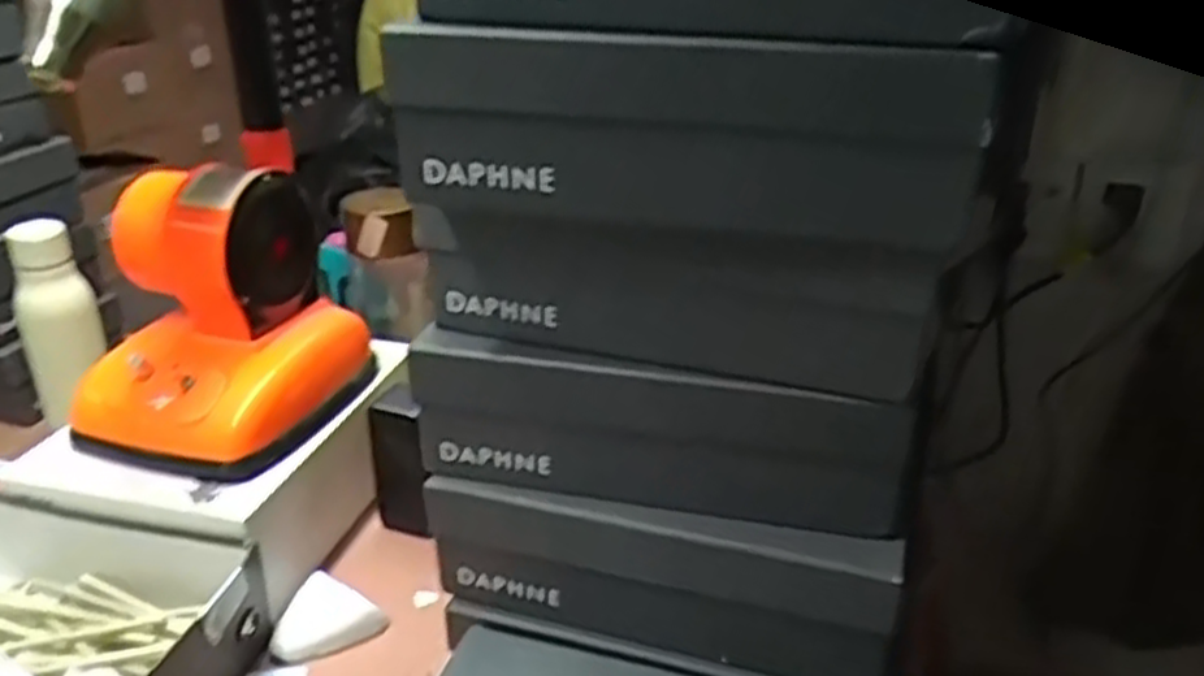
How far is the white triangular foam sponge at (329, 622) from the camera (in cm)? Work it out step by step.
Edge pixels: (337, 579), (285, 663)
Physical span ≈ 7.6 cm
Apparent span = √((337 − 285)² + (663 − 579)²) = 99 px
Focal length ≈ 970 px
Distance = focal length × physical span / apparent span = 970 × 7.6 / 99 = 74.5 cm
